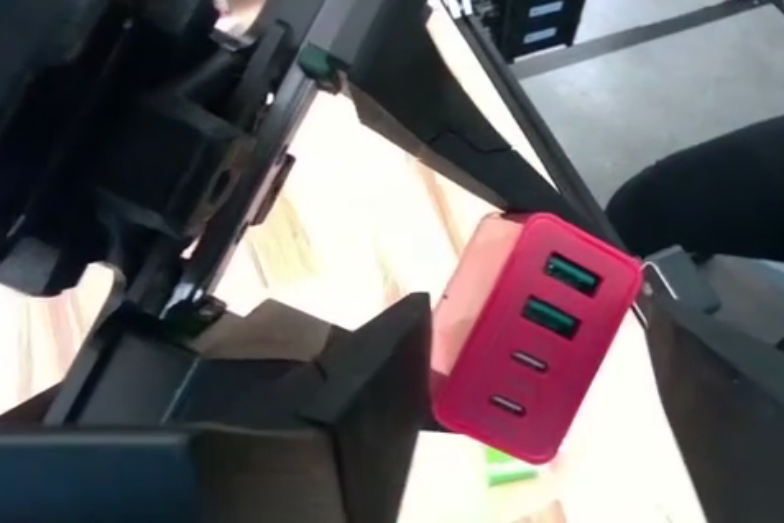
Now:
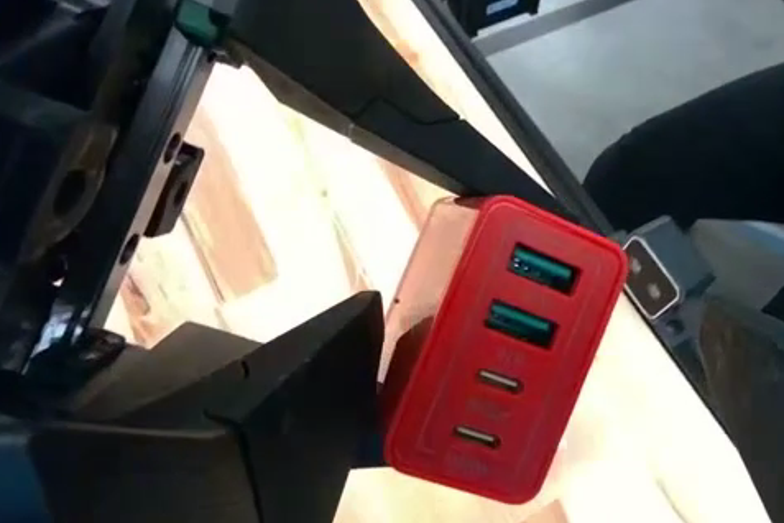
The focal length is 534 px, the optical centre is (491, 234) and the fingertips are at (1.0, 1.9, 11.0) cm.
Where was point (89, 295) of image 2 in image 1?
[210, 267]
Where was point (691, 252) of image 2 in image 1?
[700, 281]
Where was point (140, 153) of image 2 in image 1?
[259, 159]
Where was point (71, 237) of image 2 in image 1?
[210, 220]
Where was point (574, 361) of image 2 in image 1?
[591, 351]
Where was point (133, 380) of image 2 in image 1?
[235, 339]
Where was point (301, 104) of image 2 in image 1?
[387, 130]
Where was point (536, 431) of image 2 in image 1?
[556, 406]
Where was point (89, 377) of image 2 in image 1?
[205, 328]
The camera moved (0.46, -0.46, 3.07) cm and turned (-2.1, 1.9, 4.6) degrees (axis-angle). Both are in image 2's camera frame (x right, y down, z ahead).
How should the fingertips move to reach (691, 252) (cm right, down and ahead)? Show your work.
Match in image 1: (700, 281)
Lens distortion: small
Corrected for the turn = (700, 281) rotated by (2.1, -1.9, -4.6) degrees = (682, 245)
Shift in x = 682 − 691 = -9 px, too small to triangulate
Depth by eye ≈ 29.3 cm
Right of the camera = (x − centre x) × depth ÷ focal length = (691 − 491) × 29.3 ÷ 534 = 11.0 cm
Down from the camera = (y − centre y) × depth ÷ focal length = (252 − 234) × 29.3 ÷ 534 = 1.0 cm
From the fingertips = (right, down, depth) − fingertips = (11.0, 1.0, 29.3) − (1.0, 1.9, 11.0) = (10.0, -0.9, 18.3) cm
Between the fingers? no
